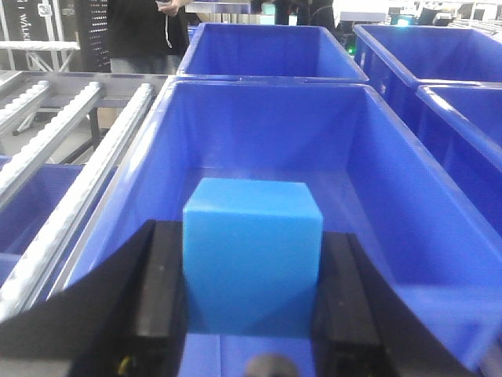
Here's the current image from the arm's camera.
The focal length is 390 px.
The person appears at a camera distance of 176.8 cm.
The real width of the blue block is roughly 3.4 cm.
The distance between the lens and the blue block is 9.6 cm.
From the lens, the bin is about 69.1 cm away.
